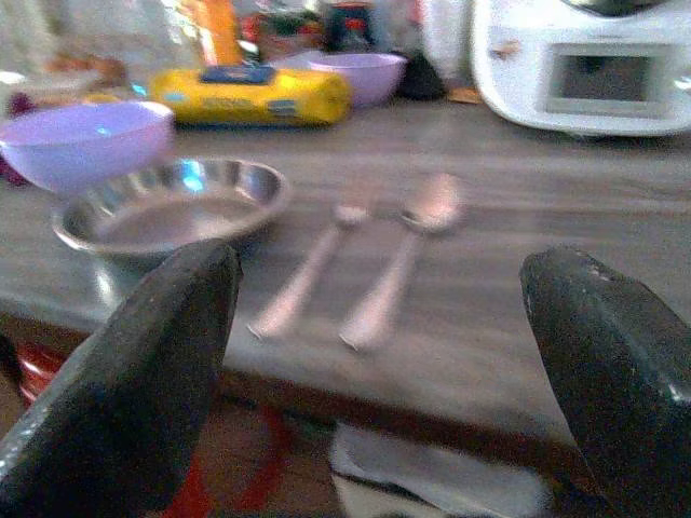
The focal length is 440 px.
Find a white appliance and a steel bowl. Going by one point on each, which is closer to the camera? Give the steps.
White appliance: pixel (563, 67), depth ≈ 43.7 cm
Steel bowl: pixel (140, 215), depth ≈ 30.1 cm
Depths: 30.1 < 43.7
Closer: steel bowl
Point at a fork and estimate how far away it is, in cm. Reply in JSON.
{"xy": [276, 318], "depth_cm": 22.3}
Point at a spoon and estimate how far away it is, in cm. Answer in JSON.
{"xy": [435, 207], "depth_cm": 30.2}
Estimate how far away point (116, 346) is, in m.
0.061
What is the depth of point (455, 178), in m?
0.364
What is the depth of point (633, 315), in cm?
6.8
